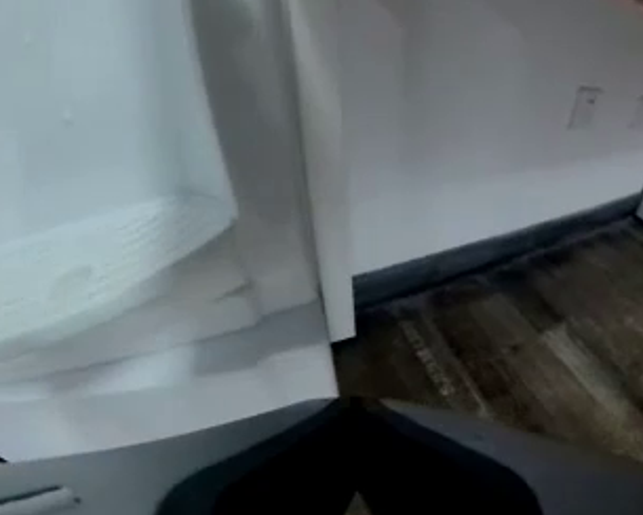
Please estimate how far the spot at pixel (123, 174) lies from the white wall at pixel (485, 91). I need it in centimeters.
Around 49.2 cm

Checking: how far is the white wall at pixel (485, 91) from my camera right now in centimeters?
Around 41.2 cm

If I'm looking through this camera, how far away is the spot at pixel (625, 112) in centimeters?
Around 49.2 cm

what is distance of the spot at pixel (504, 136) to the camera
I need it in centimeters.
Around 47.1 cm

